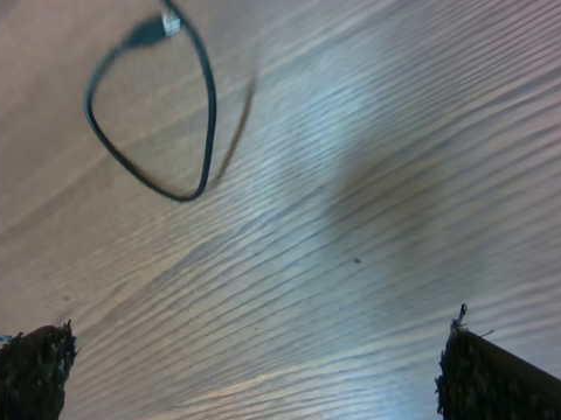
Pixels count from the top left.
Need depth of point (289,177) from the camera. Answer in a sentence.
The camera's distance to point (289,177) comes out to 28.0 cm.
What's the camera's distance to point (75,236)? Answer in a sentence.
In camera coordinates, point (75,236) has a depth of 32.5 cm.
Please estimate how far point (289,177) lies from point (158,207). Tell me briefly.
Straight-line distance, point (289,177) to point (158,207): 11.1 cm.
Who is nearer to the camera, point (67,28) or point (479,179)? Answer in a sentence.
Comparing point (67,28) with point (479,179), the nearer to the camera is point (479,179).
Is point (455,211) further away from the camera than point (209,364)? Reply YES or NO.
NO.
